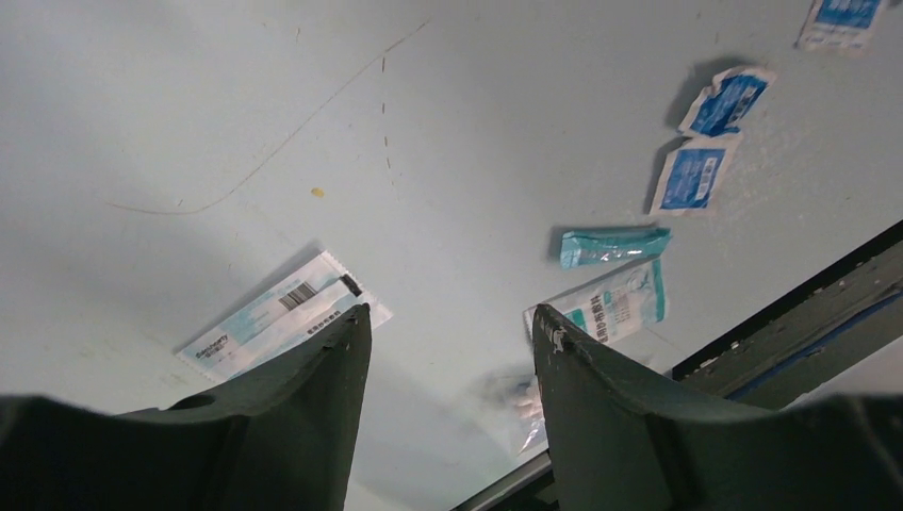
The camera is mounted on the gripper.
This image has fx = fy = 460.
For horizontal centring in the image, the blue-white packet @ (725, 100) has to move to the left.
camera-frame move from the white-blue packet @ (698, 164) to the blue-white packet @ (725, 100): 0.5cm to the right, 3.1cm up and 2.1cm back
